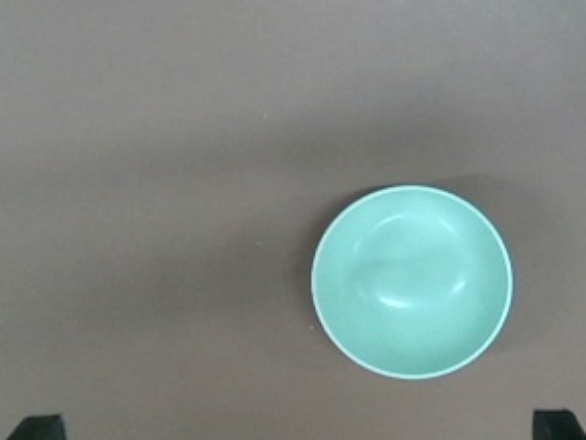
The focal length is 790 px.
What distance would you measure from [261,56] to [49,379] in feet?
1.006

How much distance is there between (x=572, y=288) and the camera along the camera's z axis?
0.572m

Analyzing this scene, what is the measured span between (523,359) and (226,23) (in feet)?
1.088

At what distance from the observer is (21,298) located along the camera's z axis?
2.090 ft

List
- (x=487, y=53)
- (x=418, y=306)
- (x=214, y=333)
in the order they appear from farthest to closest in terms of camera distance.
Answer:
(x=214, y=333)
(x=418, y=306)
(x=487, y=53)

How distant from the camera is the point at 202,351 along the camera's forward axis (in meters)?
0.626

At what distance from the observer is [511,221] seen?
568 mm

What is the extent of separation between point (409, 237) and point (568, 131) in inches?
5.38

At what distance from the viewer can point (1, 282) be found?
2.088 ft

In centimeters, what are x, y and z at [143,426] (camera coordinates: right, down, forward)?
(-11.6, 16.0, 64.7)

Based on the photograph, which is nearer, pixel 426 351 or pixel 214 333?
pixel 426 351

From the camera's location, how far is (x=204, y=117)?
58.2 cm

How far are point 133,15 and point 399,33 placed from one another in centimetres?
19.4

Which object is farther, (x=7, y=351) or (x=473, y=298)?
(x=7, y=351)

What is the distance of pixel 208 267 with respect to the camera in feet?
2.001

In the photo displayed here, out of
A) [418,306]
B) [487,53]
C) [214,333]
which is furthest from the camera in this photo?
[214,333]

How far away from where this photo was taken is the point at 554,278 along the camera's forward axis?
0.573 m

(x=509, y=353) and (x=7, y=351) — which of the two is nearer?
(x=509, y=353)

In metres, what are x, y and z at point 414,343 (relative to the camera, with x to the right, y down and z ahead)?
(0.087, 0.087, 0.570)

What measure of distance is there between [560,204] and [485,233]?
0.220ft

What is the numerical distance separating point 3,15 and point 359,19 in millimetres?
264

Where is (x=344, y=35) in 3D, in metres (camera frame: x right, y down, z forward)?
(0.037, -0.132, 0.553)

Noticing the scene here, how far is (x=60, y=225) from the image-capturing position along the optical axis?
2.028ft
